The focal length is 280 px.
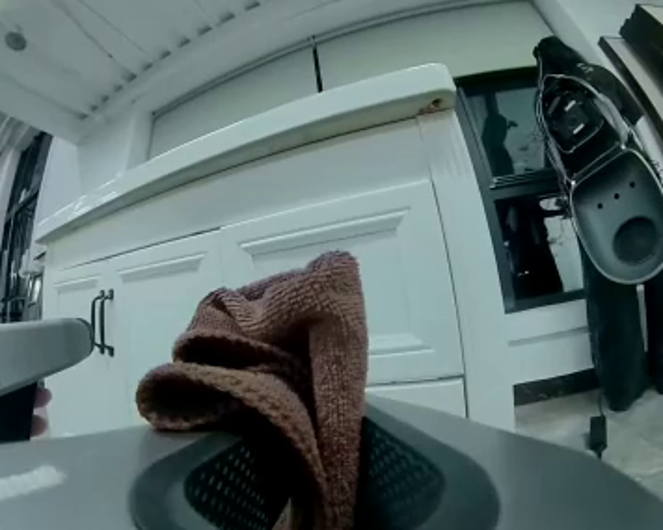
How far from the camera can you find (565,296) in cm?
124.6

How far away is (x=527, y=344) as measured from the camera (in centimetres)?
106.4

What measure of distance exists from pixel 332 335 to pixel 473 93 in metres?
2.02

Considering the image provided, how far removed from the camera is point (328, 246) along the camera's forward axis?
1.104 feet

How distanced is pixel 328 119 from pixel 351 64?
72.87 inches

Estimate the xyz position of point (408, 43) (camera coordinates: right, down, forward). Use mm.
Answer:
(533, -1519, 1586)

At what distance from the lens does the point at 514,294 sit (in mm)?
1333

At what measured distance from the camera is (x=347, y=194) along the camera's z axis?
0.34 meters

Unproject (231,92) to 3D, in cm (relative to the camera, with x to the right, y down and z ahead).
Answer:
(-82.8, -143.7, 203.3)

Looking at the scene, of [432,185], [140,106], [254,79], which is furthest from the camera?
[140,106]

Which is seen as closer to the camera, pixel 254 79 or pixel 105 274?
pixel 105 274

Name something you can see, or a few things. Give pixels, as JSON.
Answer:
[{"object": "cloth", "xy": [284, 367]}]

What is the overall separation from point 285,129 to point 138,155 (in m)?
2.67

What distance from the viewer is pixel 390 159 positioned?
0.33 meters

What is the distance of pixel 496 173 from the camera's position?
4.683ft

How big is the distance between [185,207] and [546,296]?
1652 mm

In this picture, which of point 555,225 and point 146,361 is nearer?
point 146,361

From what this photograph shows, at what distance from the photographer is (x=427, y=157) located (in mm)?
314
